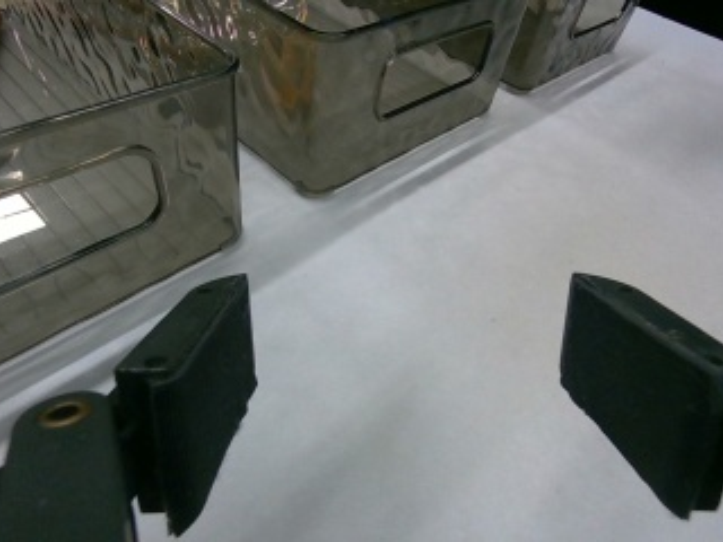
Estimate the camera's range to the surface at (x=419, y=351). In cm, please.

18.2 centimetres.

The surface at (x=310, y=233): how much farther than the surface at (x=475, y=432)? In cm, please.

5.2 centimetres.

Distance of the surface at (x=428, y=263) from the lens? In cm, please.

21.3 centimetres.

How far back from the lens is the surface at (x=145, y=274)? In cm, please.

17.7 centimetres.

